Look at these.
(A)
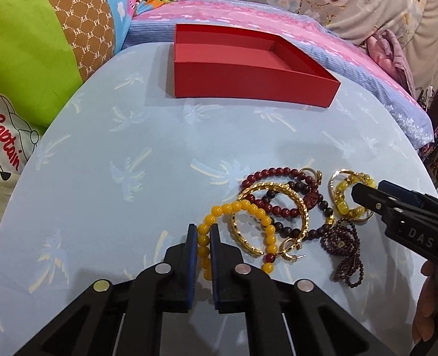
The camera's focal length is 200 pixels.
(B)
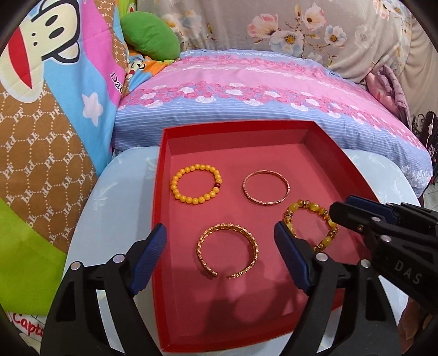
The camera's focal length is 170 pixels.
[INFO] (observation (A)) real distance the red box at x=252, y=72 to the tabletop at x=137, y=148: 15.8 cm
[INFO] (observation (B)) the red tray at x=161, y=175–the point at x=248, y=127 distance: 13.9 cm
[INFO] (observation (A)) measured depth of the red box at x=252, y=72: 21.6 cm
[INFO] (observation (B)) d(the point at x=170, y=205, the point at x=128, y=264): 12.2 cm
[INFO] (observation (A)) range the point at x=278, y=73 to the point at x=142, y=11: 56.8 cm
